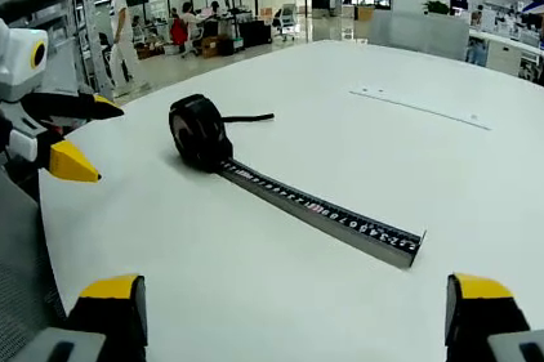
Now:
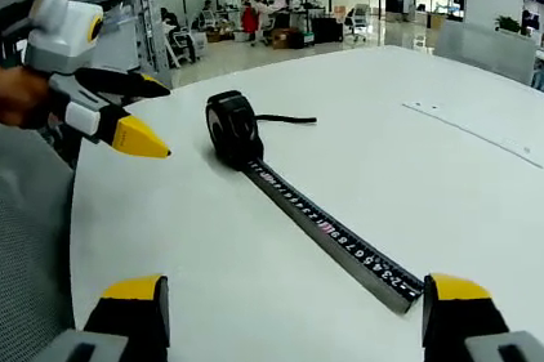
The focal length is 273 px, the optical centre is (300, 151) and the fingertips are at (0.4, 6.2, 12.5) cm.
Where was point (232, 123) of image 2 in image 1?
[201, 125]
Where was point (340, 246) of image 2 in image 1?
[333, 221]
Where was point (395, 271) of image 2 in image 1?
[390, 232]
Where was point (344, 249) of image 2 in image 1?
[338, 223]
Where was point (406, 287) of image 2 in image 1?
[404, 243]
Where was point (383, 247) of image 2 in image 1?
[374, 216]
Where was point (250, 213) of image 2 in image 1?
[229, 209]
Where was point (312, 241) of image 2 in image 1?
[303, 223]
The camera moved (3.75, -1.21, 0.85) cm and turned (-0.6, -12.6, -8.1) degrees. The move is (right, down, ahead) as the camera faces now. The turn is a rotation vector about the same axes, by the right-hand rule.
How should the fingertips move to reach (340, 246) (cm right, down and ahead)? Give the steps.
Same point in image 1: (333, 221)
Lens distortion: small
Without the rotation = (333, 221) rotated by (0.6, 12.6, 8.1) degrees = (385, 230)
Disparity in x = 385 - 340 = 45 px
Pixels from centre = 385 - 300 = 85 px
Depth = (focal length * move right - pixels from centre * move ahead) / disparity = (273 * 3.75 - 85 * 0.85) / 45 = (1023.75 - 72.25) / 45 = 951.5 / 45 = 21.1 cm
Right of the camera ~ 3.3 cm
Down from the camera ~ 7.7 cm
From the fingertips = (right, down, depth) - fingertips = (3.3, 7.7, 21.1) - (0.4, 6.2, 12.5) = (2.9, 1.5, 8.6) cm
Between the fingers? no
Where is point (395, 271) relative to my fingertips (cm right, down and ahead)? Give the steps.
Same point in image 1: (390, 232)
Lens distortion: too large to triangulate
Depth by eye ~ 18.9 cm
Right of the camera ~ 7.4 cm
Down from the camera ~ 9.3 cm
From the fingertips = (right, down, depth) - fingertips = (7.4, 9.3, 18.9) - (0.4, 6.2, 12.5) = (7.0, 3.1, 6.4) cm
Between the fingers? no
